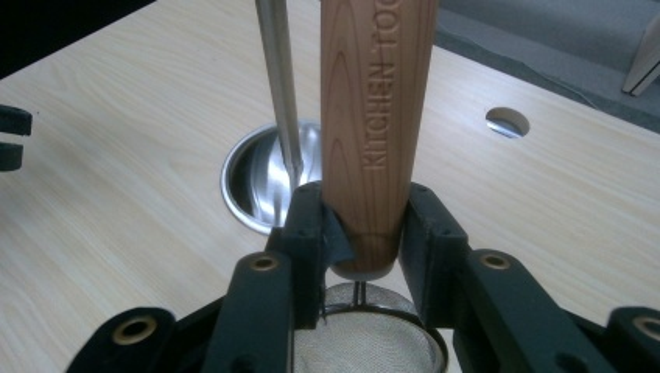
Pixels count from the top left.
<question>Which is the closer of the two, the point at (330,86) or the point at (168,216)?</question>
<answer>point at (330,86)</answer>
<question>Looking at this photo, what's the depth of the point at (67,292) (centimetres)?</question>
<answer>28.6</answer>
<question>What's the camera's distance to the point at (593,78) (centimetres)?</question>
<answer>153.2</answer>
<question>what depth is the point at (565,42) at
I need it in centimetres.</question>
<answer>167.6</answer>
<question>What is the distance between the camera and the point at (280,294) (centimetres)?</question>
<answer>6.1</answer>
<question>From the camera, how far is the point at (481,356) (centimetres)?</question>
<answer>6.5</answer>
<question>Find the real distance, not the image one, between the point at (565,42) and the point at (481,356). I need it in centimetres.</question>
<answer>211.7</answer>
